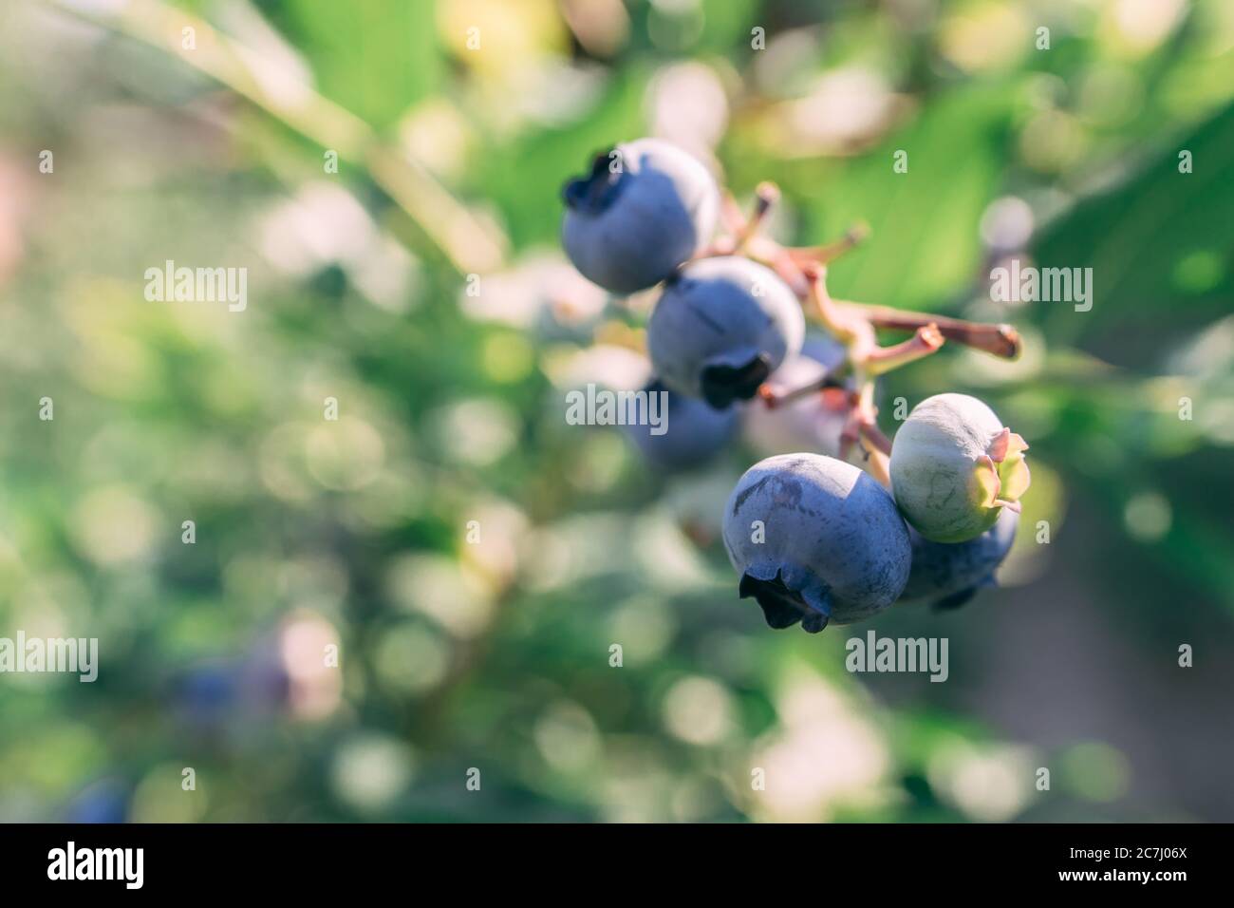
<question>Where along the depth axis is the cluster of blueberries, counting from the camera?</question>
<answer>12.1 centimetres or so.</answer>
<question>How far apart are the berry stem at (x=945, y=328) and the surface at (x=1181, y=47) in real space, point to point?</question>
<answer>8.4 centimetres</answer>
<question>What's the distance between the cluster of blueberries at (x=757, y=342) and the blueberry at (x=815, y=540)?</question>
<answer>Best guess: 2.1 centimetres.</answer>
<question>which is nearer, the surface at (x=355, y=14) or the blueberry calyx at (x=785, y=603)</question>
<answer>It looks like the blueberry calyx at (x=785, y=603) is nearer.</answer>
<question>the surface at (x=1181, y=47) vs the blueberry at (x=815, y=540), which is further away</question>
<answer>The surface at (x=1181, y=47) is the farther one.</answer>
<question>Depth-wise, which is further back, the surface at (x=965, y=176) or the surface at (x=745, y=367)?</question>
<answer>The surface at (x=965, y=176) is more distant.</answer>
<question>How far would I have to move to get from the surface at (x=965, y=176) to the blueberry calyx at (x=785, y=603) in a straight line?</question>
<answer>My estimate is 6.9 centimetres.</answer>
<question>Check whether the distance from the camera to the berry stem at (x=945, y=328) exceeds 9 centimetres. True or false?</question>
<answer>True</answer>
